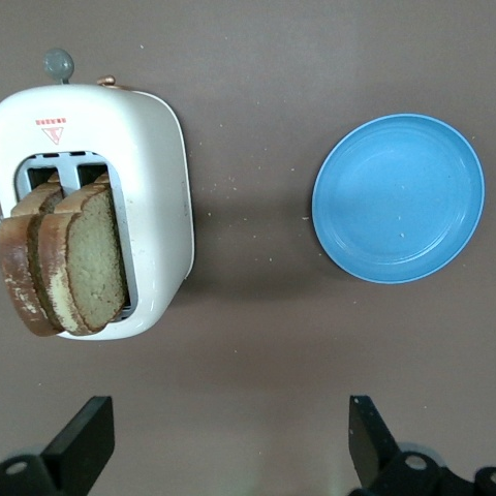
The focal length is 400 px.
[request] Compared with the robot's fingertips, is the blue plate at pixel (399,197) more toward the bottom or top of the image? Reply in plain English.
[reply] The blue plate at pixel (399,197) is nearer the top of the image than the robot's fingertips.
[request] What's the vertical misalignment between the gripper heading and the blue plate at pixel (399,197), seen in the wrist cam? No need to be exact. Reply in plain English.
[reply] I'd say 10 centimeters up.
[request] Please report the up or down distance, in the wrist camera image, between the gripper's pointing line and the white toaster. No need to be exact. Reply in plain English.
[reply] 13 centimeters up in the tool frame.
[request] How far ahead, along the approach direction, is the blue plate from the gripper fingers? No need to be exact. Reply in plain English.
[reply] 32 centimeters.
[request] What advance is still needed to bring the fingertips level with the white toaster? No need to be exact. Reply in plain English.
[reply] Looks like 19 centimeters.
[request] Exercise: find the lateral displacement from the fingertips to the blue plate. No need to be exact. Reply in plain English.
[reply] 18 centimeters right.
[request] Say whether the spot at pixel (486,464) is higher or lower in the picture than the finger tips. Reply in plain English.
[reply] The spot at pixel (486,464) is lower in the picture.
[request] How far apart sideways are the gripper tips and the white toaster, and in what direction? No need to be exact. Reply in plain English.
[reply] That's 8 centimeters left.
